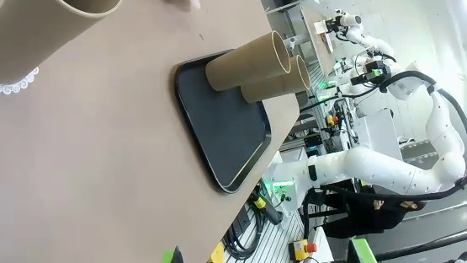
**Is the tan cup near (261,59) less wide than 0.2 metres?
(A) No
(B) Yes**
(B)

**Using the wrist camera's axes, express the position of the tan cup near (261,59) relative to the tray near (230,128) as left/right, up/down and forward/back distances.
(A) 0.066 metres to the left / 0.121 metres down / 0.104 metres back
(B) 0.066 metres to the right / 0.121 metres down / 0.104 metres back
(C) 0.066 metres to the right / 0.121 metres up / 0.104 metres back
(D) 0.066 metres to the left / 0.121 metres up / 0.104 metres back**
(C)

